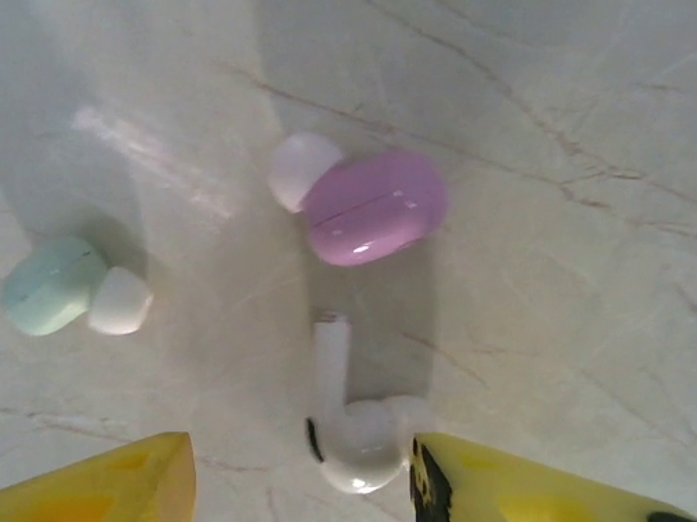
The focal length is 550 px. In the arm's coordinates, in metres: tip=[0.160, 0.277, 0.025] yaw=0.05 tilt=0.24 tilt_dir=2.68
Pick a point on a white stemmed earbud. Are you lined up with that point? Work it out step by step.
White stemmed earbud: pixel (349, 428)
Going straight down, the gripper lands at: (314, 416)
Error right in the image ~ 0.007 m
Error up in the image ~ 0.000 m
Image right, in the arm's axes = (cos(yaw), sin(yaw)) = (cos(0.05), sin(0.05)) = (0.999, 0.050)
Image up, in the arm's axes = (-sin(yaw), cos(yaw)) = (-0.050, 0.999)
Move = error right * image right + error up * image up = 0.007 * (0.999, 0.050) + 0.000 * (-0.050, 0.999) = (0.007, 0.000) m
Goal = tip + move = (0.160, 0.277) + (0.007, 0.000) = (0.167, 0.277) m
Length of the move = sqrt(0.007**2 + 0.000**2) = 0.007 m
Lined up (within 0.02 m)? 0.007 < 0.02, so yes
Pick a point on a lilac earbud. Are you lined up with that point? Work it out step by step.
Lilac earbud: pixel (377, 206)
Going straight down, the gripper lands at: (314, 416)
Error right in the image ~ 0.011 m
Error up in the image ~ 0.044 m
Image right, in the arm's axes = (cos(yaw), sin(yaw)) = (cos(0.05), sin(0.05)) = (0.999, 0.050)
Image up, in the arm's axes = (-sin(yaw), cos(yaw)) = (-0.050, 0.999)
Move = error right * image right + error up * image up = 0.011 * (0.999, 0.050) + 0.044 * (-0.050, 0.999) = (0.009, 0.045) m
Goal = tip + move = (0.160, 0.277) + (0.009, 0.045) = (0.169, 0.322) m
Length of the move = sqrt(0.009**2 + 0.045**2) = 0.046 m
Lined up (within 0.02 m)? 0.046 >= 0.02, so no
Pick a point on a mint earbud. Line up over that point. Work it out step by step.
Mint earbud: pixel (52, 286)
Going straight down, the gripper lands at: (314, 416)
Error right in the image ~ -0.045 m
Error up in the image ~ 0.028 m
Image right, in the arm's axes = (cos(yaw), sin(yaw)) = (cos(0.05), sin(0.05)) = (0.999, 0.050)
Image up, in the arm's axes = (-sin(yaw), cos(yaw)) = (-0.050, 0.999)
Move = error right * image right + error up * image up = -0.045 * (0.999, 0.050) + 0.028 * (-0.050, 0.999) = (-0.046, 0.026) m
Goal = tip + move = (0.160, 0.277) + (-0.046, 0.026) = (0.114, 0.303) m
Length of the move = sqrt((-0.046)**2 + 0.026**2) = 0.053 m
Lined up before the move (within 0.02 m)? 0.053 >= 0.02, so no
